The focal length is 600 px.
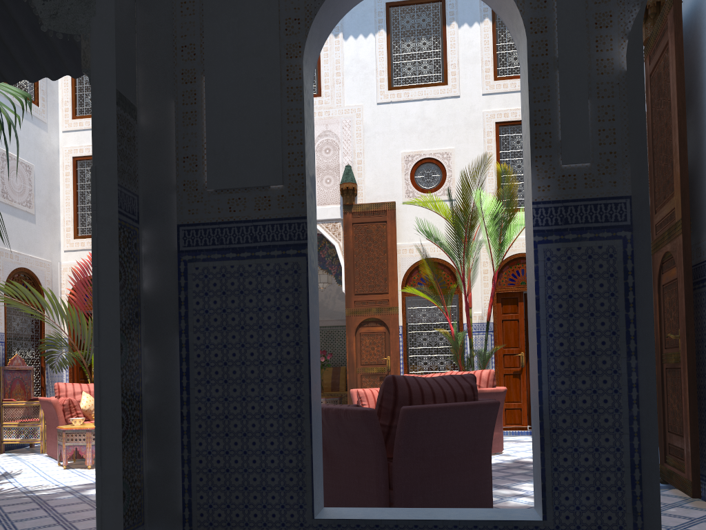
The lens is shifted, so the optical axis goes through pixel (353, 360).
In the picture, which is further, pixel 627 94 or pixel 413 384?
pixel 413 384

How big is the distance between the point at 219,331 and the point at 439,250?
4.82m

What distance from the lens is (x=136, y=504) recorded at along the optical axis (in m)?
1.95

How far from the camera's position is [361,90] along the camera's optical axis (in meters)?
6.63

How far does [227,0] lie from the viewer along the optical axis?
1991 millimetres

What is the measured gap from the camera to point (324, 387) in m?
8.67

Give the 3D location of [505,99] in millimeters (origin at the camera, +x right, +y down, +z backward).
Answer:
(1615, -2768, -6416)

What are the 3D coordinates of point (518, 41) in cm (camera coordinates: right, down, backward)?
(50, -96, -181)

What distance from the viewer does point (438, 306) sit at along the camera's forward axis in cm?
583

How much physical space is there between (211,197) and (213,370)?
1.88ft

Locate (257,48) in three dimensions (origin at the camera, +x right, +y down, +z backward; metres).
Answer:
(-0.31, -1.02, -1.97)

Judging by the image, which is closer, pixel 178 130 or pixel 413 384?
pixel 178 130

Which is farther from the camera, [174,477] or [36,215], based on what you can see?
[36,215]

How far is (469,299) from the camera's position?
579 cm

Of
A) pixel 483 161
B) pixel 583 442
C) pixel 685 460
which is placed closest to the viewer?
pixel 583 442

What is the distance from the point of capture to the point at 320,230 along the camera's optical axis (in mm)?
6658

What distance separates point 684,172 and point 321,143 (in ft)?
14.7

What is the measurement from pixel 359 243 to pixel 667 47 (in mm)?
3793

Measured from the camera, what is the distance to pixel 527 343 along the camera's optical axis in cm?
648

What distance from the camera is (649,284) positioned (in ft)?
5.49

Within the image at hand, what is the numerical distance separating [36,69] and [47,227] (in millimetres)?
4480

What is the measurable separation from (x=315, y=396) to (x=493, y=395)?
127 inches

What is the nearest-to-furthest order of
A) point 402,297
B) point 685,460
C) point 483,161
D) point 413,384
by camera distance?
point 413,384 → point 685,460 → point 483,161 → point 402,297
